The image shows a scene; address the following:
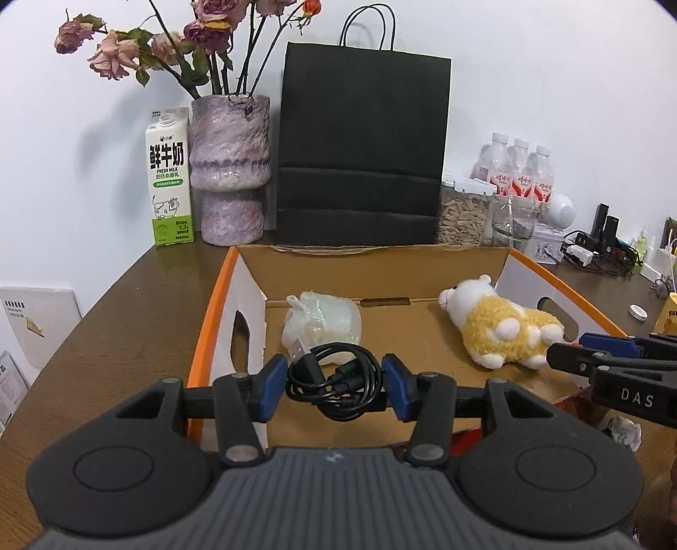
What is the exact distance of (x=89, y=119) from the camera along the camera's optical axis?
0.440 m

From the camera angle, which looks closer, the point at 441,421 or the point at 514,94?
the point at 441,421

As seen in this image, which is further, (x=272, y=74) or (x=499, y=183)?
(x=499, y=183)

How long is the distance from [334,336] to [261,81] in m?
0.469

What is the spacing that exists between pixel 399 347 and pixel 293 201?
0.280m

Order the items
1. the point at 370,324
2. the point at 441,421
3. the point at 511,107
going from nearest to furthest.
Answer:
1. the point at 441,421
2. the point at 370,324
3. the point at 511,107

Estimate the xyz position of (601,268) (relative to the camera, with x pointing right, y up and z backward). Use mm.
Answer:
(591, 32, -519)

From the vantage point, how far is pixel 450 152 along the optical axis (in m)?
0.547

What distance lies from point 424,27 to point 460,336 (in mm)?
544

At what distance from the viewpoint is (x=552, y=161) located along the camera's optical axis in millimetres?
555

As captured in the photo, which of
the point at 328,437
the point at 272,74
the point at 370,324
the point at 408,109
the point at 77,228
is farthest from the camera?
the point at 77,228

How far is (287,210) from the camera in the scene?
1.517 ft

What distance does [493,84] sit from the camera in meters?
0.478

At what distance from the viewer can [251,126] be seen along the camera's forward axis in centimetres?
40.6

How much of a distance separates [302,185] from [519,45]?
0.555 meters

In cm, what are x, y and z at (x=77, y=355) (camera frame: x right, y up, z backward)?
(-25.6, -7.2, -22.9)

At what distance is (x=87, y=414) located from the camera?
175 mm

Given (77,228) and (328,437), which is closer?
(328,437)

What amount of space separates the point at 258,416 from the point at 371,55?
18.67 inches

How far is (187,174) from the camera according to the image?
44.7 cm

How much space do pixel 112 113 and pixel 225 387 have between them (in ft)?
2.169

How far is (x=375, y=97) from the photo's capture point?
1.313ft

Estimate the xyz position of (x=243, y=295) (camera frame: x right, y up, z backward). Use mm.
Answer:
(-80, -10, -264)
